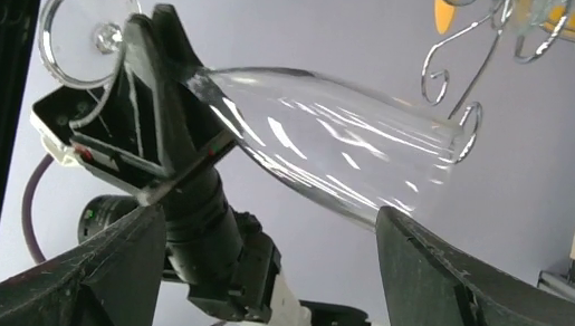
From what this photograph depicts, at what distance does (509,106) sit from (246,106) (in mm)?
691

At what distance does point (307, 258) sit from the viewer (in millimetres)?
813

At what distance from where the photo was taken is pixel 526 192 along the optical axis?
0.80m

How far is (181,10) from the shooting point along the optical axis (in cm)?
79.7

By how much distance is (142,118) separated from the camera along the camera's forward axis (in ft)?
0.86

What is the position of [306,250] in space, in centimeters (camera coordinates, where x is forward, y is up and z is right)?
(81.3, -14.6, 3.1)

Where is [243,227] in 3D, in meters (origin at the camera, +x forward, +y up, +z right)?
(0.407, -0.054, -0.037)

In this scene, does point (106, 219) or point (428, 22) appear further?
point (428, 22)

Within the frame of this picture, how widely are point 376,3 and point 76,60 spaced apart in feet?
2.04

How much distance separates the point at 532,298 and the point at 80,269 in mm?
82

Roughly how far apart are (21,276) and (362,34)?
2.496ft

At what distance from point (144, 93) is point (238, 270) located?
0.606 ft

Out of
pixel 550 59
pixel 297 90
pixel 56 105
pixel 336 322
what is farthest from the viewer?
pixel 550 59

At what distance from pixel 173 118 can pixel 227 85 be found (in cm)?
4.1

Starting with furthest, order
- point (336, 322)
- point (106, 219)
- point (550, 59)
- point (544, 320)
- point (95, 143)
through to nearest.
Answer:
point (550, 59), point (336, 322), point (106, 219), point (95, 143), point (544, 320)

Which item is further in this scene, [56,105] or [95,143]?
[56,105]

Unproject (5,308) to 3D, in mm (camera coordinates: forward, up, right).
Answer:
(72, -22, -42)

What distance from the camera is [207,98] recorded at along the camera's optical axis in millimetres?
239

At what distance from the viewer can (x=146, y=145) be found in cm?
26.7

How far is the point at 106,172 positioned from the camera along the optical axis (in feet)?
0.97

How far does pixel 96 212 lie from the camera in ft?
1.21

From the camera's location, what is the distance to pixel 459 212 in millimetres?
806
